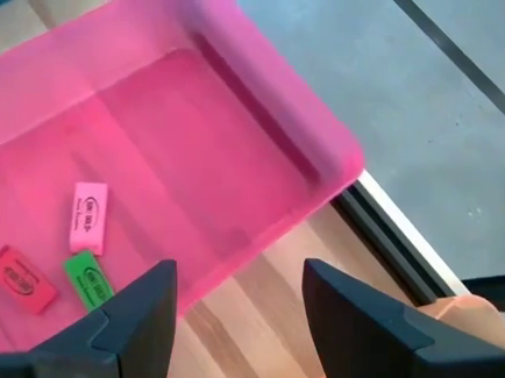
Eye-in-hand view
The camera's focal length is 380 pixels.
How long is the pink eraser at (90, 198) from one end to the other (inches)?
=> 1.9 in
Report the depth value at the red eraser at (12, 271). Measure in inches.
=> 9.8 in
checking depth order, the pink bin or the green eraser at (84, 272) nearer the camera?
=> The green eraser
How far does the pink eraser at (90, 198) sit from the green eraser at (84, 272) (inches)?
=> 2.0 in
